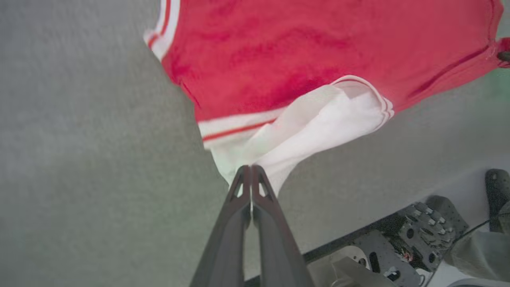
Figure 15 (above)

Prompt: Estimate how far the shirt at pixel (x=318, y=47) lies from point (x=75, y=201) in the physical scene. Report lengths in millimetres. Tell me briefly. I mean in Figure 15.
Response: Point (x=75, y=201) and the shirt at pixel (x=318, y=47) are 249mm apart.

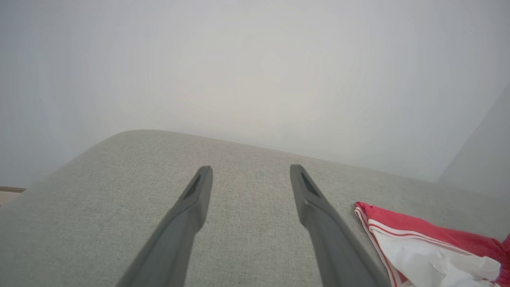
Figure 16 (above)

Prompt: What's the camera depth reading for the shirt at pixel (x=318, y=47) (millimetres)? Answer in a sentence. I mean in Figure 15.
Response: Measured from the camera, the shirt at pixel (x=318, y=47) is 185mm away.

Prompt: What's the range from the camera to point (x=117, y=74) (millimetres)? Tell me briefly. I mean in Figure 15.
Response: Point (x=117, y=74) appears at a camera distance of 159mm.

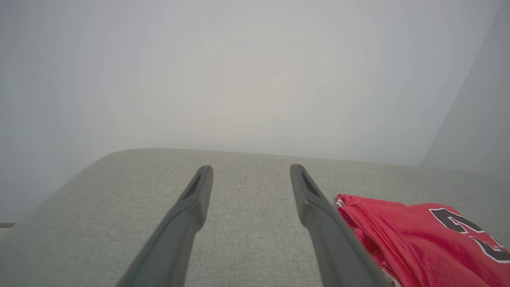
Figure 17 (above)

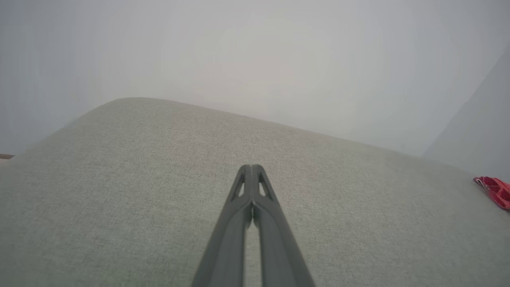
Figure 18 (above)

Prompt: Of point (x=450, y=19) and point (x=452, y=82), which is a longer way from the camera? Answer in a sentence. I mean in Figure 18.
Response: From the camera's viewpoint, the farther of point (x=450, y=19) and point (x=452, y=82) is point (x=452, y=82).

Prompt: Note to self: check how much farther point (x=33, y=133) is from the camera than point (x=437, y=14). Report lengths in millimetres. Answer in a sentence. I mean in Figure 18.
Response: The offset in depth of point (x=33, y=133) relative to point (x=437, y=14) is 243mm.

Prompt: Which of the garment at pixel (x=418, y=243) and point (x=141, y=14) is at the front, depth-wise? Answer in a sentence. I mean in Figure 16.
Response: Of the garment at pixel (x=418, y=243) and point (x=141, y=14), the lower depth value goes to the garment at pixel (x=418, y=243).

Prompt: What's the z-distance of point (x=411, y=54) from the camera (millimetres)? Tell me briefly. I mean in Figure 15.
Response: Point (x=411, y=54) lies at roughly 217mm from the camera.

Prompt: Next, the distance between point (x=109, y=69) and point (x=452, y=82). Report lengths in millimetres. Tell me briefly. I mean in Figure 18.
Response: A string stretched from point (x=109, y=69) to point (x=452, y=82) would measure 1060mm.

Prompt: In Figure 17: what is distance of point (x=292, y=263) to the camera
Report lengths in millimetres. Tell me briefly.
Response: The camera is separated from point (x=292, y=263) by 221mm.

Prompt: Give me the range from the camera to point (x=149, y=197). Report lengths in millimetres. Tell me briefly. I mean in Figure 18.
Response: Looking through the camera, point (x=149, y=197) is about 217mm away.

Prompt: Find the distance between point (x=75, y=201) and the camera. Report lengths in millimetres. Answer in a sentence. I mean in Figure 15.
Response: Seen from the camera, point (x=75, y=201) lies at a depth of 151mm.

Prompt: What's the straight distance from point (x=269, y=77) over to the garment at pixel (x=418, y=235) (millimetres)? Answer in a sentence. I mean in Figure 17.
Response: Measured in 3D, the distance from point (x=269, y=77) to the garment at pixel (x=418, y=235) is 469mm.

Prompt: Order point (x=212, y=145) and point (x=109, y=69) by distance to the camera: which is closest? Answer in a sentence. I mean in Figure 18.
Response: When point (x=212, y=145) and point (x=109, y=69) are compared by distance to the camera, the closer is point (x=212, y=145).

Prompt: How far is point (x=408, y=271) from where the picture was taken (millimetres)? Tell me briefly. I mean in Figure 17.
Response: The z-distance from the camera to point (x=408, y=271) is 179mm.

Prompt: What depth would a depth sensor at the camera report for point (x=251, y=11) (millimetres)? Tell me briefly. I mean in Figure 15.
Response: Along the camera's viewing axis, point (x=251, y=11) is 162mm out.

